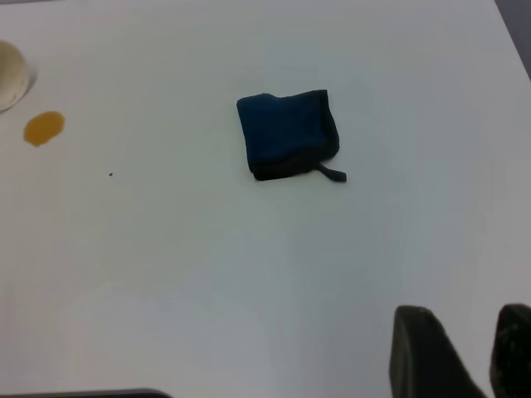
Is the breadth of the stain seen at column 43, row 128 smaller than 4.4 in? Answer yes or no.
yes
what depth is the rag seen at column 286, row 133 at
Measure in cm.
roughly 58.5 cm
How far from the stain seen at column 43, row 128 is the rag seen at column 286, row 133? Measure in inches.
roughly 11.8 in
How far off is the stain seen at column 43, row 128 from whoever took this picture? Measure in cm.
roughly 62.5 cm
